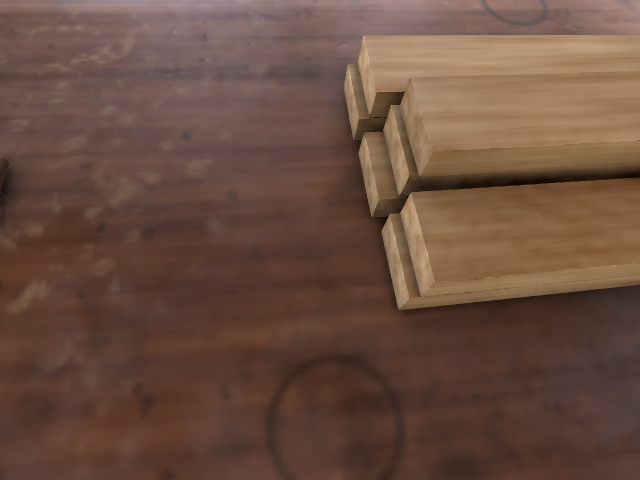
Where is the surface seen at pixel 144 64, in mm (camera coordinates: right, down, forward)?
(-178, -178, 401)

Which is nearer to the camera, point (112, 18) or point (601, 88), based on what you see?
point (601, 88)

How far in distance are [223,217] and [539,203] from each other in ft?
0.81

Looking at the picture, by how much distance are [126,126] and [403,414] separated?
0.34 meters

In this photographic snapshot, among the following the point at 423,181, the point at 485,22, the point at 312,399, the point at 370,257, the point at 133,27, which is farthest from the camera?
the point at 485,22

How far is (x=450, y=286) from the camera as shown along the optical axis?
267mm

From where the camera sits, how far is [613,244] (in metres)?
0.28

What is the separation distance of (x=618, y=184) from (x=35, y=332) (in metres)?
0.45

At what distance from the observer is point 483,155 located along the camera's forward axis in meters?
0.28

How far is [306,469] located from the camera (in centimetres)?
25.6

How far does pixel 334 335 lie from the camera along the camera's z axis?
11.64 inches

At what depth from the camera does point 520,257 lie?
26.9 cm

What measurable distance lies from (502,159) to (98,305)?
1.027 feet

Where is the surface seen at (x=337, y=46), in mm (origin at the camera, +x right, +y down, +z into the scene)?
(19, -213, 436)

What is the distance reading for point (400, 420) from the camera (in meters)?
0.27

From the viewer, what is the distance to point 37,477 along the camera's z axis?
24.3 cm

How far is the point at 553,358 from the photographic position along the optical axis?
11.86 inches

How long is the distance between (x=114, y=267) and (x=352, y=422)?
21.1cm

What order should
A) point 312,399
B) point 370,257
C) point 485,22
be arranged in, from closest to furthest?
point 312,399, point 370,257, point 485,22

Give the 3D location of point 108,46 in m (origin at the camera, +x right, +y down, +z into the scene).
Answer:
(-0.218, -0.200, 0.408)

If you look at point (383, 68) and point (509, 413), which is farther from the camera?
point (383, 68)

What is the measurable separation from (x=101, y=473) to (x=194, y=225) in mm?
180
